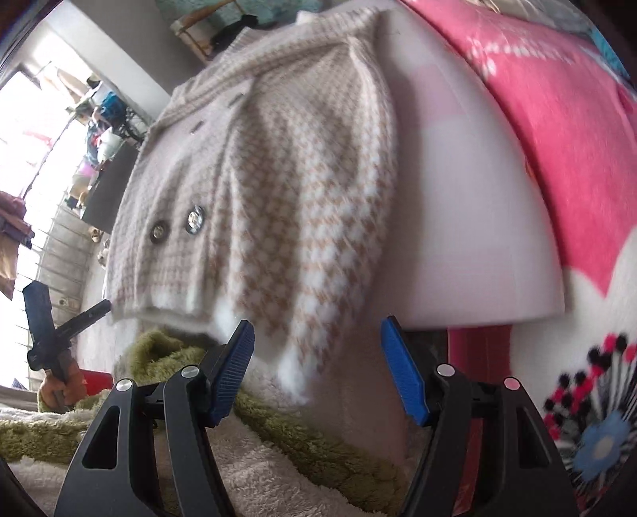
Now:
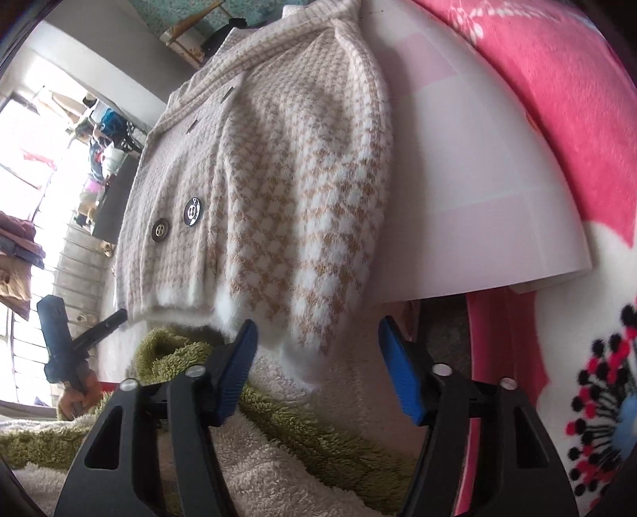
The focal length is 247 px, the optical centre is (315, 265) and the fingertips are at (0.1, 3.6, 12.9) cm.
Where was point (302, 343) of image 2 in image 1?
[301, 362]
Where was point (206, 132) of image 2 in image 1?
[212, 138]
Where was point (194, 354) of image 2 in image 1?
[190, 359]
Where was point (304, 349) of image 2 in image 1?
[302, 367]
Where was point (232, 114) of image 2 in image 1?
[240, 123]
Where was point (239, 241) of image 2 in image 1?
[244, 260]
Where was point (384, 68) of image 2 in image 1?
[396, 100]
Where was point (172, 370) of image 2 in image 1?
[169, 373]
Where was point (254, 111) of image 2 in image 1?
[262, 123]
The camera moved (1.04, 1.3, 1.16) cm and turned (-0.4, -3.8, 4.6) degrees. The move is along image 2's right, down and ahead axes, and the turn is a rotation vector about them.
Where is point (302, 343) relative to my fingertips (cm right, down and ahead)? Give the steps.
In image 1: (301, 362)
Lens distortion: small
Corrected for the turn = (301, 362) rotated by (0.4, 3.8, -4.6) degrees = (325, 360)
Parallax in x = 325 - 302 = 23 px
Pixels from centre = 325 - 315 = 10 px
Depth = (focal length * move right - pixels from centre * move ahead) / parallax = (247 * 1.04 - 10 * 1.16) / 23 = (256.88 - 11.6) / 23 = 245.28 / 23 = 10.7 cm
Right of the camera = (x - centre x) * depth / focal length = (302 - 315) * 10.7 / 247 = -0.6 cm
Down from the camera = (y - centre y) * depth / focal length = (343 - 265) * 10.7 / 247 = 3.4 cm
From the fingertips = (right, down, depth) - fingertips = (-0.6, 3.4, 10.7) - (0.1, 3.6, 12.9) = (-0.7, -0.2, -2.2) cm
Would the fingertips close on that exact spot? yes
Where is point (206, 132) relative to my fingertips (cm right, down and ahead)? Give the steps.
In image 1: (212, 138)
Lens distortion: too large to triangulate
Depth by eye ≈ 22.0 cm
Right of the camera ≈ -11.9 cm
Down from the camera ≈ -14.5 cm
From the fingertips = (right, down, depth) - fingertips = (-11.9, -14.5, 22.0) - (0.1, 3.6, 12.9) = (-12.0, -18.1, 9.1) cm
Would the fingertips close on that exact spot? no
